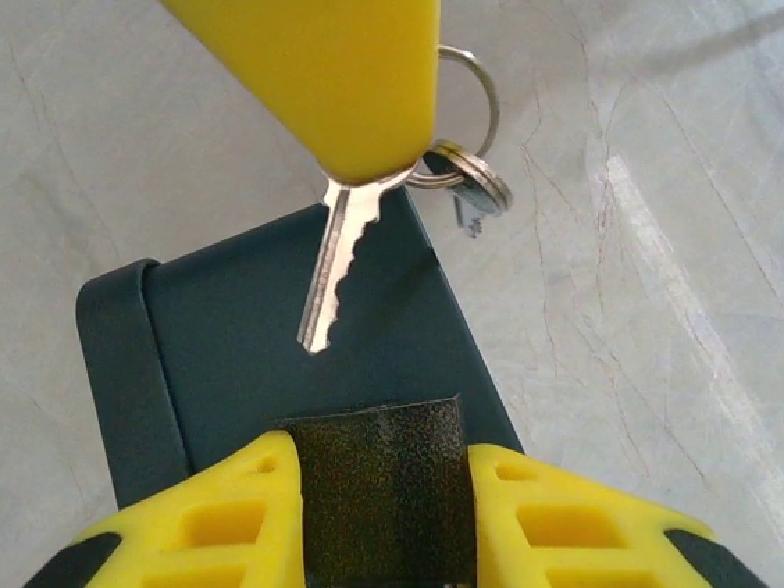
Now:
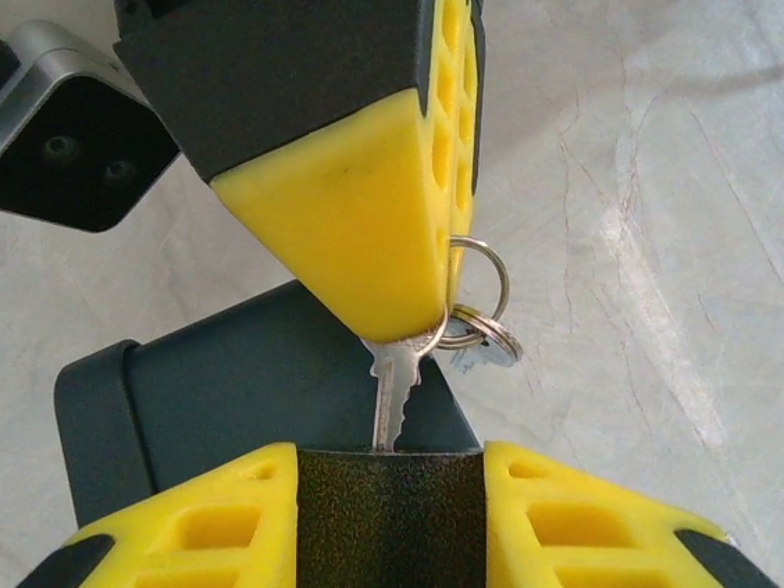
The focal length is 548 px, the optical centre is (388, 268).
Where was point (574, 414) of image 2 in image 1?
[568, 465]
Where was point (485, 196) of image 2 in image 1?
[451, 231]
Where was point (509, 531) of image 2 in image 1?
on the gripper
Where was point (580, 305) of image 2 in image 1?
[563, 342]
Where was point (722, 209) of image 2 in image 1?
[704, 212]
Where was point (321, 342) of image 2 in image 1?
moved
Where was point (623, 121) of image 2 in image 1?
[590, 120]
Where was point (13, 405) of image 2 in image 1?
out of view
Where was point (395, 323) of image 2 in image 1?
moved
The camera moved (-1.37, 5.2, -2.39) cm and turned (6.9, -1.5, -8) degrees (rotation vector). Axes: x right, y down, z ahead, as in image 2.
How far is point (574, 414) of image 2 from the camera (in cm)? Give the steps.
In image 1: (568, 465)
Lens distortion: small
Without the rotation = (568, 465) rotated by (-6.9, 1.5, 8) degrees = (559, 572)
Parallax in y = 572 - 414 = 158 px
Pixels from centre = 572 - 268 = 304 px
Depth = (focal length · move down - pixels from centre · move ahead) / parallax = (548 · 5.2 - 304 · (-2.39)) / 158 = (2849.6 - (-726.56)) / 158 = 3576.16 / 158 = 22.6 cm
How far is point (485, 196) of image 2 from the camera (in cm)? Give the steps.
In image 1: (451, 231)
Lens distortion: small
Without the rotation = (451, 231) rotated by (-6.9, 1.5, 8) degrees = (466, 307)
Parallax in y = 307 - 196 = 111 px
Pixels from centre = 307 - 268 = 39 px
Depth = (focal length · move down - pixels from centre · move ahead) / parallax = (548 · 5.2 - 39 · (-2.39)) / 111 = (2849.6 - (-93.21)) / 111 = 2942.81 / 111 = 26.5 cm
